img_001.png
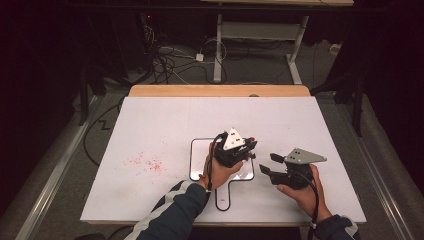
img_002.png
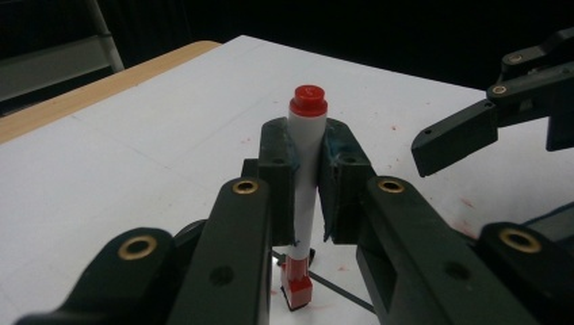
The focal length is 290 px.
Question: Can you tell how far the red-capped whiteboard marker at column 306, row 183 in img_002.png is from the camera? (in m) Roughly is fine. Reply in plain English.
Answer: Its depth is about 0.11 metres.

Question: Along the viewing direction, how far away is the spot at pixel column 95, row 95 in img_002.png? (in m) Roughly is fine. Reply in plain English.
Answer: The camera is 0.36 metres from the spot at pixel column 95, row 95 in img_002.png.

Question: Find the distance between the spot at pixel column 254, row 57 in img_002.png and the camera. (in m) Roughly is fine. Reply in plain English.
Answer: It's about 0.41 metres away.

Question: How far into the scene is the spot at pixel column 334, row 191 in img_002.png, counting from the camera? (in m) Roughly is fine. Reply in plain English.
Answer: The depth is 0.09 metres.

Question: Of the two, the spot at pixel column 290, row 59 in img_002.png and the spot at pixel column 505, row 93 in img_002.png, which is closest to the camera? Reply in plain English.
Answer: The spot at pixel column 505, row 93 in img_002.png sits closer.

